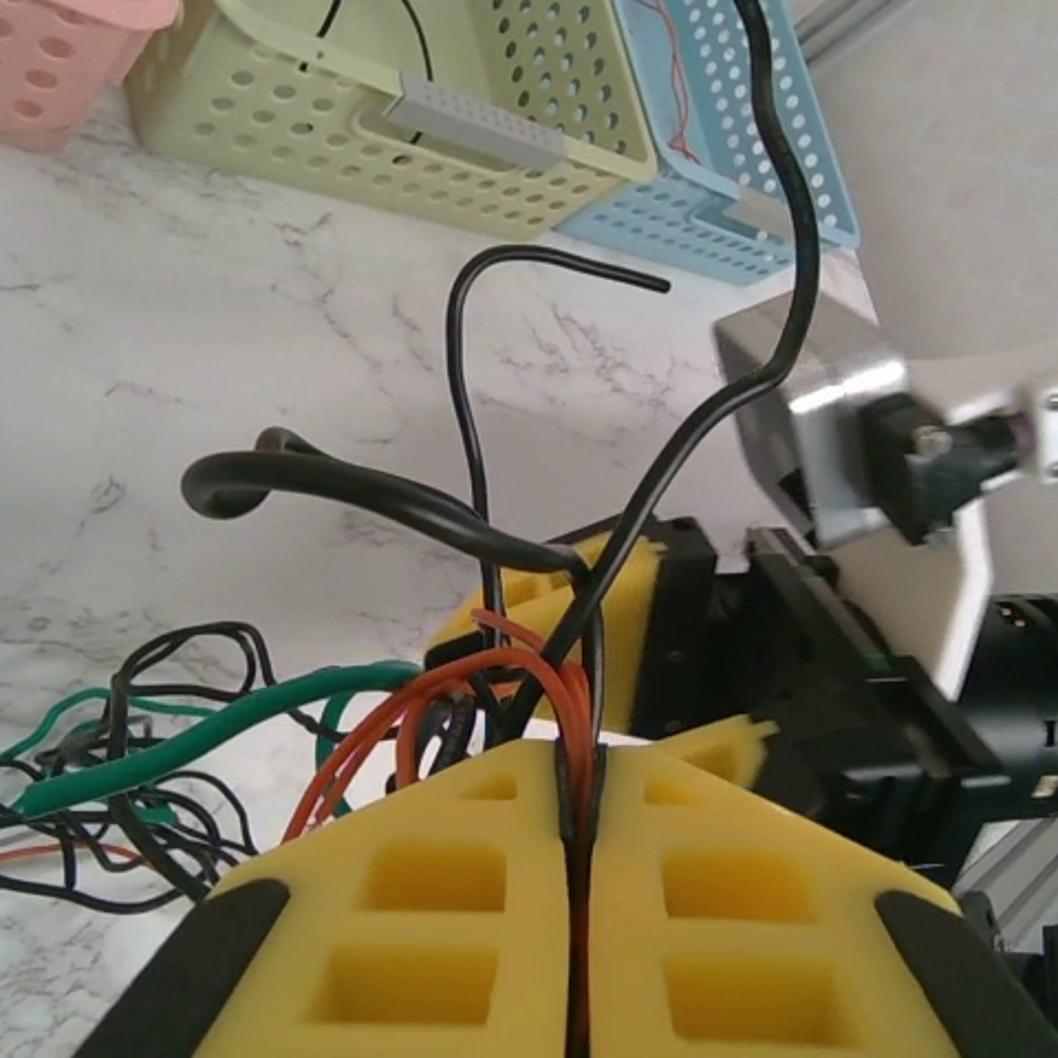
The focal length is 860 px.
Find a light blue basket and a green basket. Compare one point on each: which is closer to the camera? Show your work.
Light blue basket: pixel (713, 214), depth ≈ 46.6 cm
Green basket: pixel (525, 126), depth ≈ 33.0 cm
Depths: 33.0 < 46.6
Closer: green basket
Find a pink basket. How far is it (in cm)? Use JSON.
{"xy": [12, 71], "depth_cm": 24.4}
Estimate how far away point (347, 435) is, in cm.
33.4
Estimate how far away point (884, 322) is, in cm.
81.8
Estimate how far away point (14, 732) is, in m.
0.232
